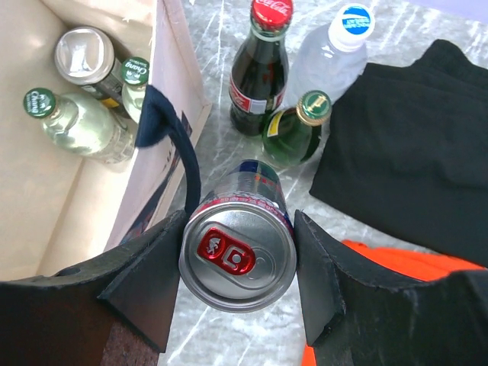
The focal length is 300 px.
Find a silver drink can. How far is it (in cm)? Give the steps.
Pixel: (85, 60)
Opposite edges: (86, 90), (114, 49)
Size in the image = √((114 - 86)² + (90 - 49)²) = 50 px
Physical size ≈ 4.8 cm
Depth = focal length × physical size / size in the image = 300 × 4.8 / 50 = 28.8 cm
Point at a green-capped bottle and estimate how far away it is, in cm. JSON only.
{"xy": [292, 130], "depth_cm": 29.8}
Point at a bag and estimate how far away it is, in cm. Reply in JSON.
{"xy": [70, 209], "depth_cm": 40.7}
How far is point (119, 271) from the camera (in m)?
0.08
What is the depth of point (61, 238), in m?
0.40
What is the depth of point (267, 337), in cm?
41.1
